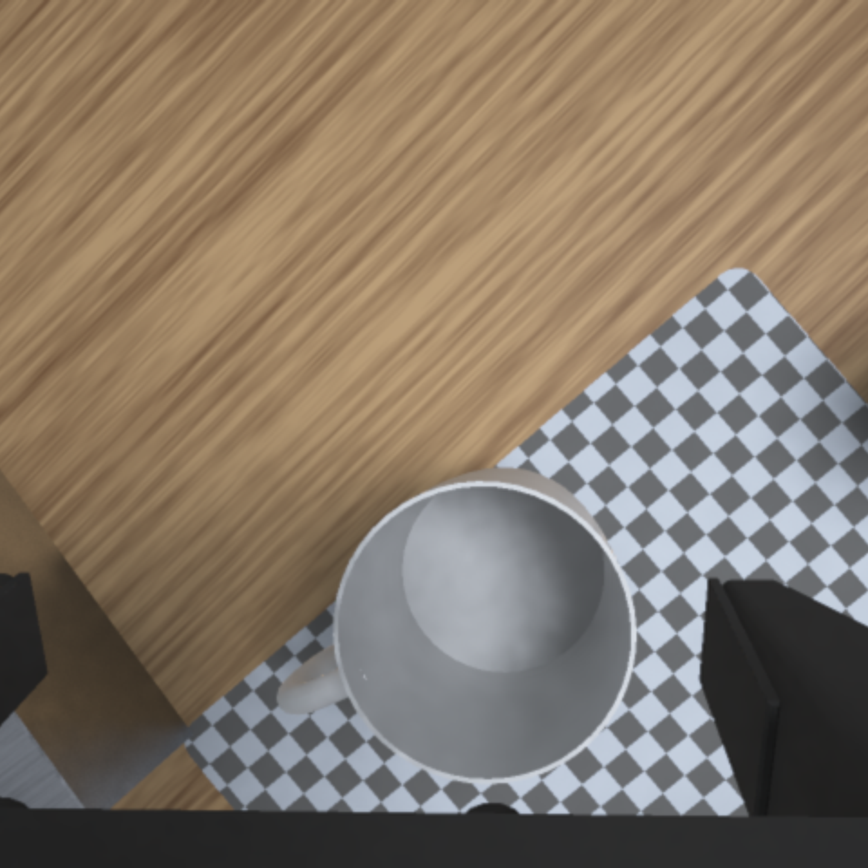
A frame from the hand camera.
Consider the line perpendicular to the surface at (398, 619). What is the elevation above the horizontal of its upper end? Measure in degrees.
roughly 2°

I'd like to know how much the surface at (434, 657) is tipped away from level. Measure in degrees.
roughly 87°

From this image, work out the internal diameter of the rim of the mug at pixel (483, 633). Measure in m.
roughly 0.089 m

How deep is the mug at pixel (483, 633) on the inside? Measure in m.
roughly 0.100 m

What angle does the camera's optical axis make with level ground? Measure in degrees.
roughly 82°

